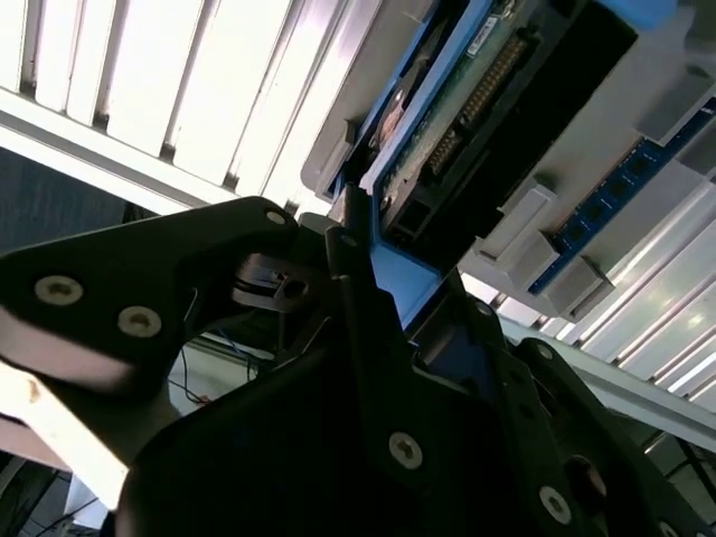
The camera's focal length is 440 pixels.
The camera sees the disk seen at (448, 124) at a depth of 4.0 inches.
Between the point at (83, 383) and the point at (401, 60), the lens is nearest to the point at (83, 383).
Measured from the camera, the closer of the point at (398, 335) and the point at (442, 272) is the point at (398, 335).
The distance from the camera to the point at (378, 269) is 4.8 inches.
The picture puts the point at (698, 264) at a depth of 11.5 inches.
Measured point to point, the point at (401, 60) and the disk seen at (448, 124) are 5.4 inches apart.
From the viewpoint of this photo, the point at (189, 62) is 9.1 inches away.
